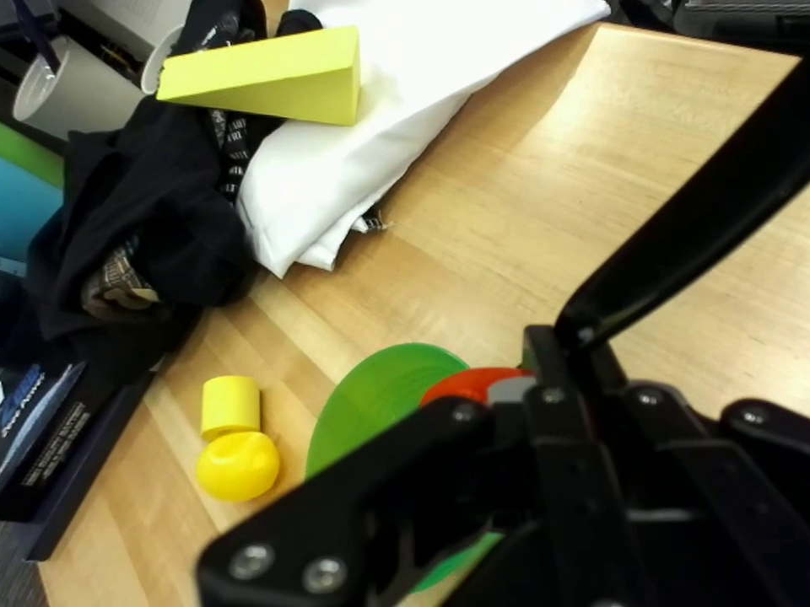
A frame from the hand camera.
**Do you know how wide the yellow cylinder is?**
roughly 38 mm

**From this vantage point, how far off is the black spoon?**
roughly 113 mm

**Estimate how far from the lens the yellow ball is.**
roughly 382 mm

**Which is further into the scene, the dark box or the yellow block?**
the dark box

